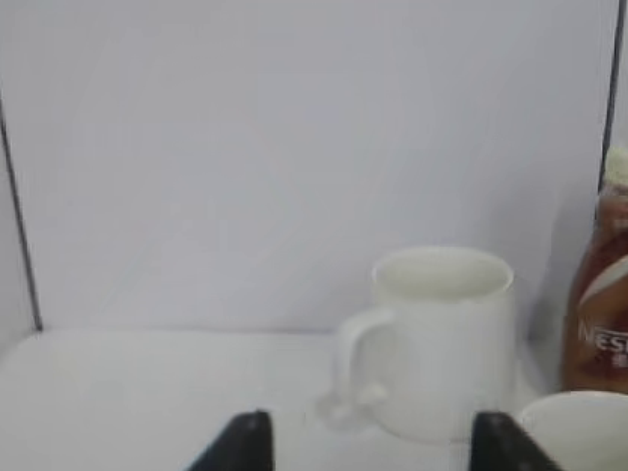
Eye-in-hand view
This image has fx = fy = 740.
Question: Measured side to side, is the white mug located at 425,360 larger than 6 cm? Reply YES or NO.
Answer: YES.

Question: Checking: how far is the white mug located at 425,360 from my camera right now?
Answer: 411 mm.

